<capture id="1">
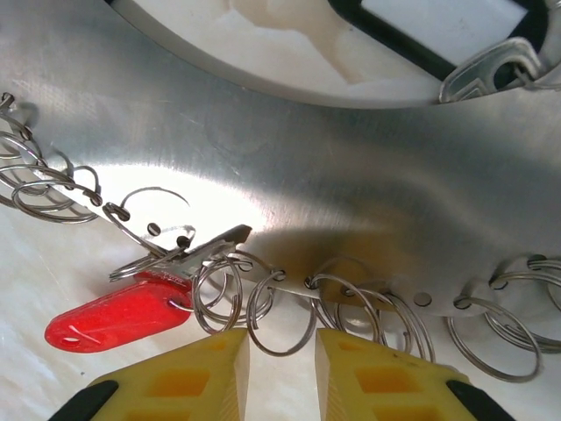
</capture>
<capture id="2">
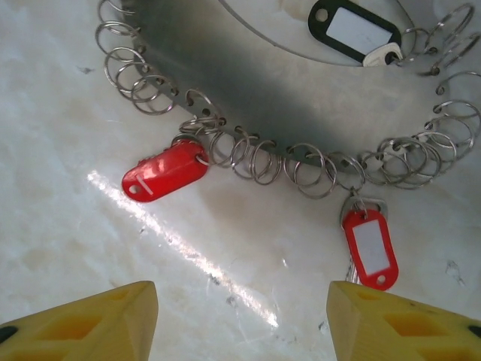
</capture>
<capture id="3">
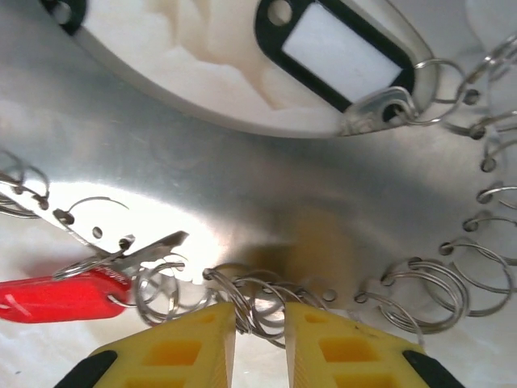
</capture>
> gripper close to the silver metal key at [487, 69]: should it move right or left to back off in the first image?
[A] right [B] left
[B]
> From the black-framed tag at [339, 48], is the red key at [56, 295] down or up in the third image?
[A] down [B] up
[A]
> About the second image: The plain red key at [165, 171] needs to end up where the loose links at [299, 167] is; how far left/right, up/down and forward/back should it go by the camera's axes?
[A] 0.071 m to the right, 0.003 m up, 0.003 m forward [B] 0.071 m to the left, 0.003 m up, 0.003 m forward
[A]
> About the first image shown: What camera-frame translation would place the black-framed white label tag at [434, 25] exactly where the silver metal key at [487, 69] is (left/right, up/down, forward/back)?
0.011 m to the right, 0.010 m down, 0.000 m forward
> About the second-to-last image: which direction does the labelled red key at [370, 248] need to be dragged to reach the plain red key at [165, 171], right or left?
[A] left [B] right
[A]
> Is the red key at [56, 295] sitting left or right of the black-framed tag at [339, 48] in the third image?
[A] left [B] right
[A]
